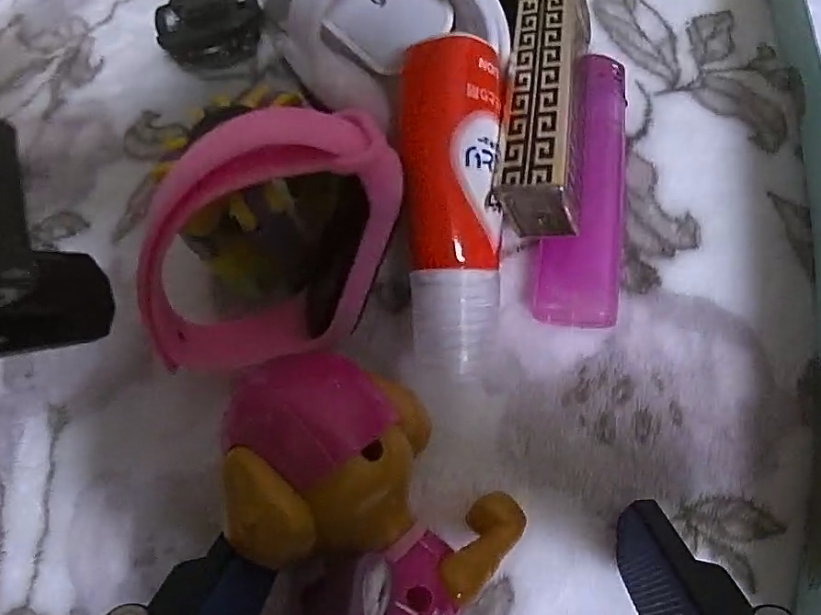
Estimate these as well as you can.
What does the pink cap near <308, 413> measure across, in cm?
2.4 cm
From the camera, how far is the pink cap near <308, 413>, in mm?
93 mm
